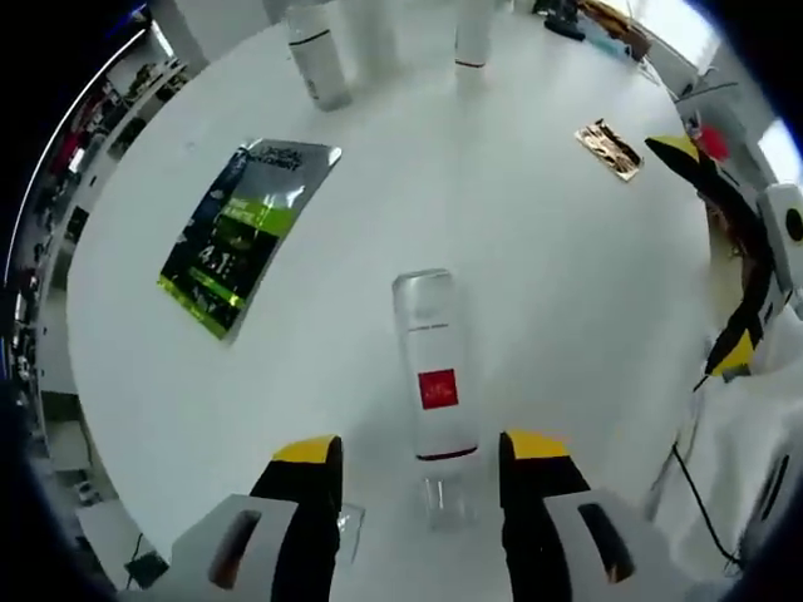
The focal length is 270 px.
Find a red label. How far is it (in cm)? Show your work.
Pixel: (439, 388)
Endpoints: (421, 391), (456, 386)
Size in the image = sqrt((456 - 421)^2 + (391 - 386)^2) = 35 px
Real size: about 1.4 cm
Depth = focal length * real size / size in the image = 270 * 1.4 / 35 = 10.8 cm
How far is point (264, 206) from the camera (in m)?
0.157
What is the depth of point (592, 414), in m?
0.124
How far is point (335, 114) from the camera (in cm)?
17.7
